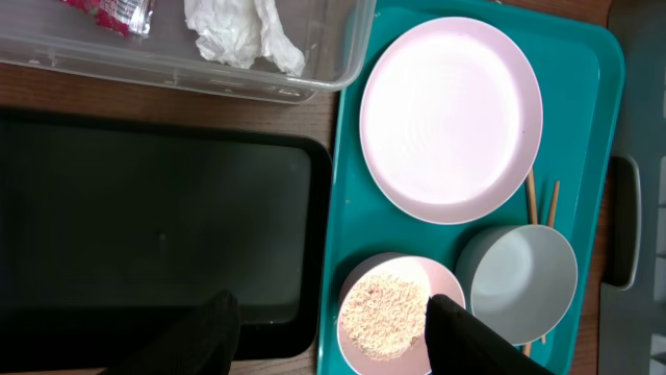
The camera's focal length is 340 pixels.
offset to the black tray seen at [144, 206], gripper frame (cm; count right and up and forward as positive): [-15.8, -6.4, 17.3]
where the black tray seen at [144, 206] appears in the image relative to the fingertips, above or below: above
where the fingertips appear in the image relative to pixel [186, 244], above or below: below
